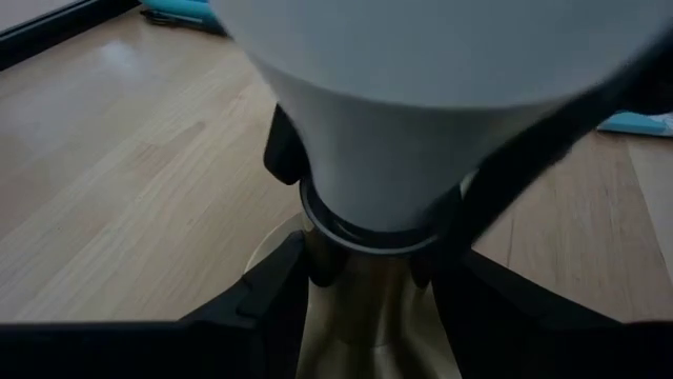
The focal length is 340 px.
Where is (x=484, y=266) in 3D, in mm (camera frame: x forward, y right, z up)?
(81, 35, -18)

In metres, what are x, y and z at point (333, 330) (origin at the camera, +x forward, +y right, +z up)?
(0.119, -0.002, -0.048)

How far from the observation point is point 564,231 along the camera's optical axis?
0.17 meters

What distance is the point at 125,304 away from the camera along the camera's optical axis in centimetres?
14.7

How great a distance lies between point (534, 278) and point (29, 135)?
321 millimetres

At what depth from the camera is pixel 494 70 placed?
0.137ft

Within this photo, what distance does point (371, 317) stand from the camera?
0.10 metres

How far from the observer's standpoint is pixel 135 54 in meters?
0.31

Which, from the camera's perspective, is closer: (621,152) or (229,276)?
(229,276)

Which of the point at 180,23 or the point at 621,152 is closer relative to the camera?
the point at 621,152

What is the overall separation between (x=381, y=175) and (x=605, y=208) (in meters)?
0.17

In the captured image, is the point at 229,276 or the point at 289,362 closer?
the point at 289,362

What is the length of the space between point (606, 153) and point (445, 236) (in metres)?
0.19

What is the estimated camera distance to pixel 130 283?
0.503 ft

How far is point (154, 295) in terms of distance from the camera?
0.491 feet

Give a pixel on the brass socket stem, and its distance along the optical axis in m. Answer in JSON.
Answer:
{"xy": [368, 317], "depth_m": 0.105}

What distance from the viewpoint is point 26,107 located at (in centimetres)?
25.6

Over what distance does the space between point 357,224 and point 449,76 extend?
0.136 feet
